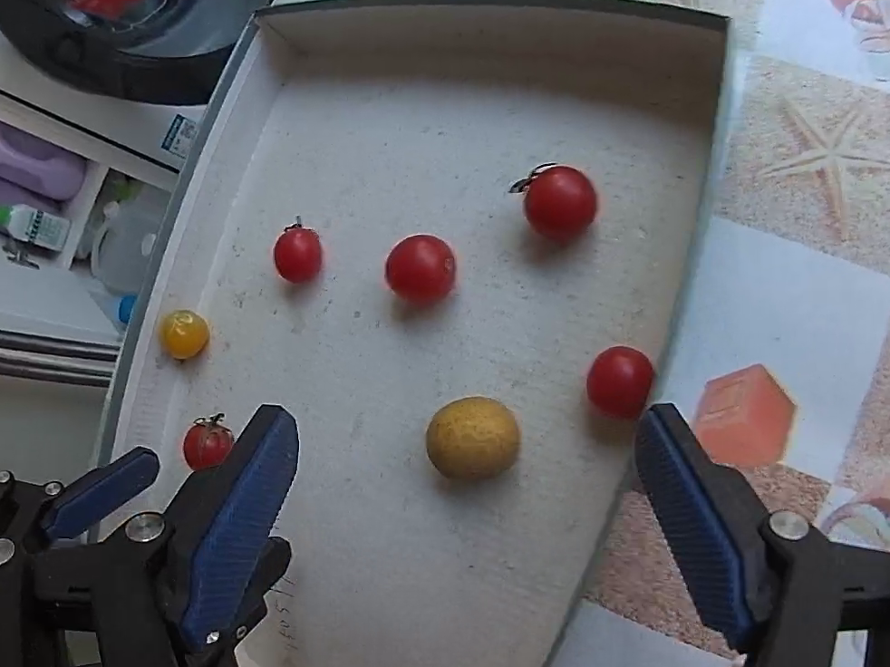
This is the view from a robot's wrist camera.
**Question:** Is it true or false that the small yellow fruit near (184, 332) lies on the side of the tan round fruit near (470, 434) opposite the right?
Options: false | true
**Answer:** true

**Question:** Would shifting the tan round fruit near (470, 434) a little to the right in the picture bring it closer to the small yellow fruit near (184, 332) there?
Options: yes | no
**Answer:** no

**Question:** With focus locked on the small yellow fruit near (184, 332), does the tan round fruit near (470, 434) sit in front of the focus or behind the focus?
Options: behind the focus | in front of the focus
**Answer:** in front of the focus

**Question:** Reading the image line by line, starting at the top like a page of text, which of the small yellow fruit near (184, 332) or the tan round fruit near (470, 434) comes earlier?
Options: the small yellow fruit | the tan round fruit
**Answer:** the small yellow fruit

